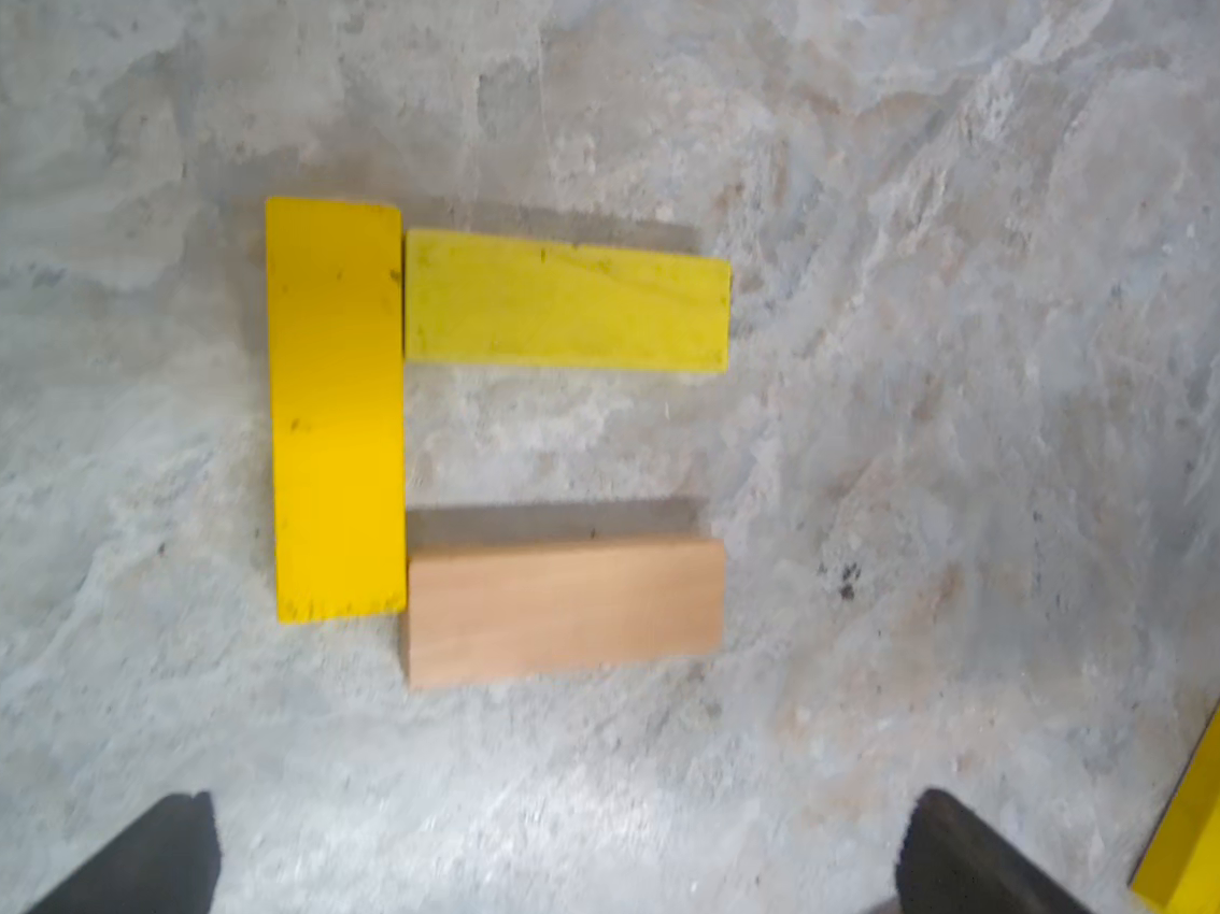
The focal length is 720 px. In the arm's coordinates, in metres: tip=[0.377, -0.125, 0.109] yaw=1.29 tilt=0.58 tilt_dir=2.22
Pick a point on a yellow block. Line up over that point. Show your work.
Yellow block: at (511, 301)
Going straight down, the gripper lands at: (433, 631)
Error right in the picture: about 0.020 m
Error up in the picture: about 0.072 m
Picture right, in the arm's axes = (cos(yaw), sin(yaw)) = (cos(1.29), sin(1.29)) = (0.277, 0.961)
Picture up, in the arm's axes = (-sin(yaw), cos(yaw)) = (-0.961, 0.277)
Move = error right * picture right + error up * picture up = 0.020 * (0.277, 0.961) + 0.072 * (-0.961, 0.277) = (-0.064, 0.039) m
New position = tip + move = (0.377, -0.125) + (-0.064, 0.039) = (0.313, -0.086) m
Distance to move = sqrt((-0.064)^2 + 0.039^2) = 0.075 m
Lined up already (within 0.02 m)? 0.075 >= 0.02, so no
